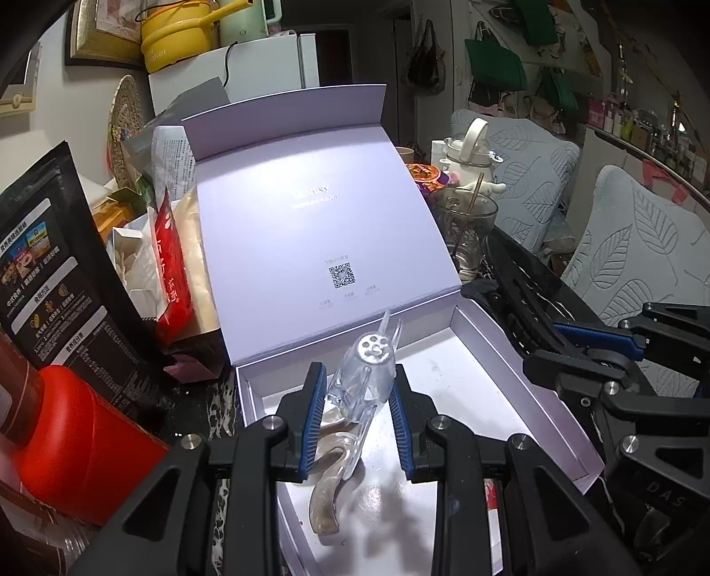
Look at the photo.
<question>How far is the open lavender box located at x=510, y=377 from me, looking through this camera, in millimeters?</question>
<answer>211 millimeters, roughly.</answer>
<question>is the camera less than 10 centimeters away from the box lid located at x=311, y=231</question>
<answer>no</answer>
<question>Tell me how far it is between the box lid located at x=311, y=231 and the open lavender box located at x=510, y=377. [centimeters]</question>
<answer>22 centimeters</answer>
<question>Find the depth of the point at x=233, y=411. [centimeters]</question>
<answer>About 23 centimeters.</answer>
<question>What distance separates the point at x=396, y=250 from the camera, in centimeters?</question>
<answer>The camera is 25 centimeters from the point at x=396, y=250.</answer>
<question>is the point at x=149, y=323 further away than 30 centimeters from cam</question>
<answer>no</answer>
